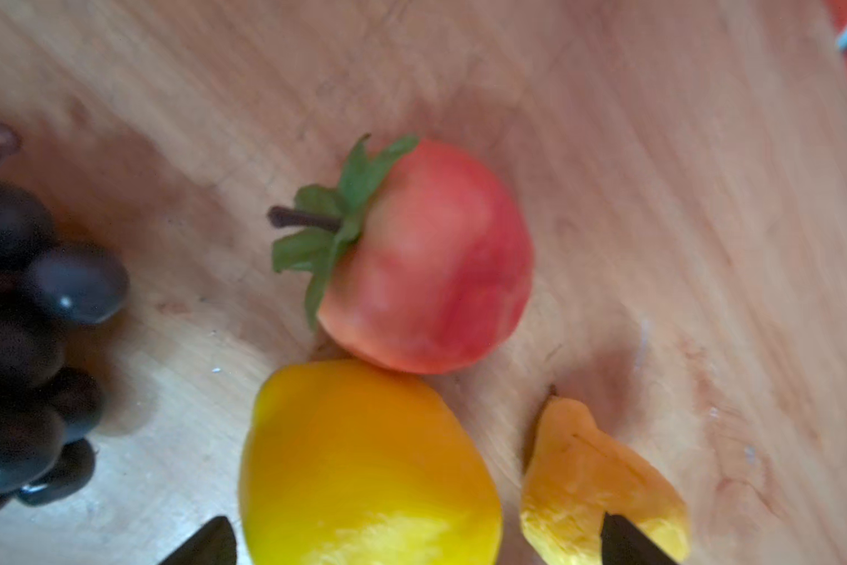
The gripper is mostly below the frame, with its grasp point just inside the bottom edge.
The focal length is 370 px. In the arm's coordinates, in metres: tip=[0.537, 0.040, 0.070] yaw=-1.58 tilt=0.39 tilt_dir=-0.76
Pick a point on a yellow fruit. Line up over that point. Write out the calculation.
Yellow fruit: at (371, 502)
Going straight down, the gripper lands at: (413, 537)
Offset right in the image: about -0.010 m
Offset up in the image: about 0.014 m
Image right, in the arm's axes = (cos(yaw), sin(yaw)) = (cos(-1.58), sin(-1.58)) = (-0.009, -1.000)
Image up, in the arm's axes = (-sin(yaw), cos(yaw)) = (1.000, -0.009)
Move = offset right * image right + offset up * image up = -0.010 * (-0.009, -1.000) + 0.014 * (1.000, -0.009) = (0.014, 0.010) m
New position = tip + move = (0.537, 0.040) + (0.014, 0.010) = (0.551, 0.050) m
Length of the move = sqrt(0.014^2 + 0.010^2) = 0.017 m
Already lined up (within 0.02 m)? 0.017 < 0.02, so yes
